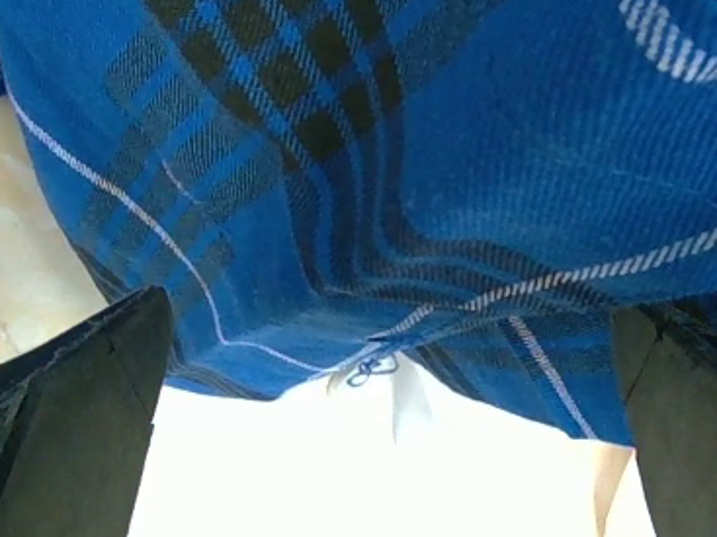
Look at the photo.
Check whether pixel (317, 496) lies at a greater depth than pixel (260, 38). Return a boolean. true
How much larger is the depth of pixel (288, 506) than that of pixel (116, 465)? 0.189 m
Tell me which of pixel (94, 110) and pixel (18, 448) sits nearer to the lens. pixel (18, 448)
